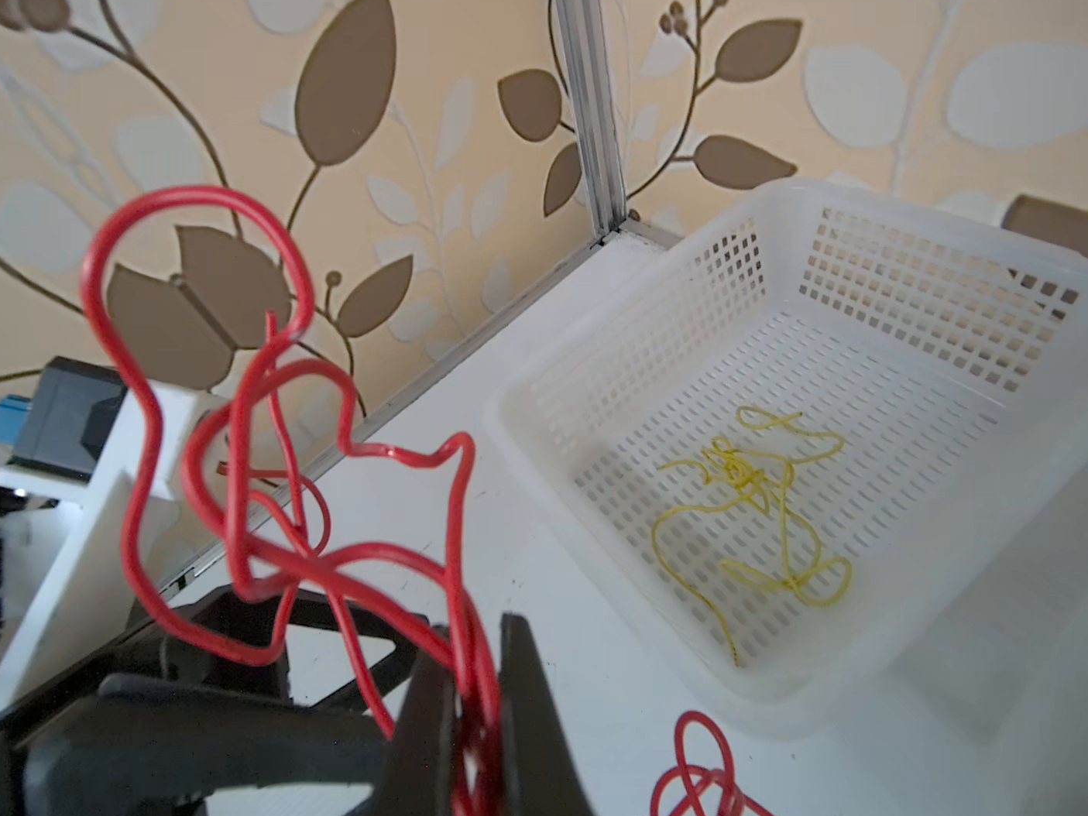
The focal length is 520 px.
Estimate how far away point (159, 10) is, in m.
0.376
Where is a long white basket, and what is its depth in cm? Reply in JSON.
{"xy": [952, 343], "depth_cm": 39.2}
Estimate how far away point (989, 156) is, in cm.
35.0
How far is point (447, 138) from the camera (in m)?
0.547
